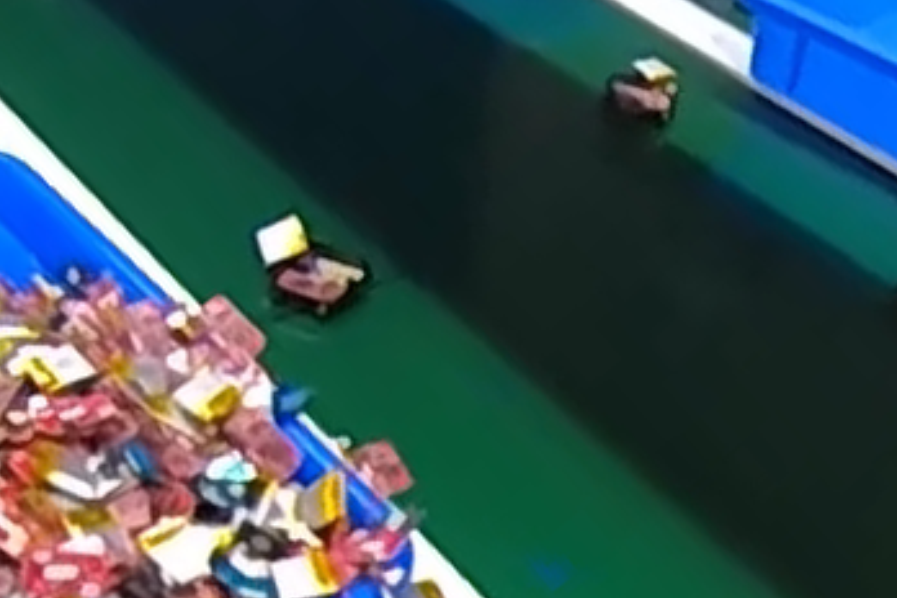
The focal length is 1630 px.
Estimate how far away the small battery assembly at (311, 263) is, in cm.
76.3
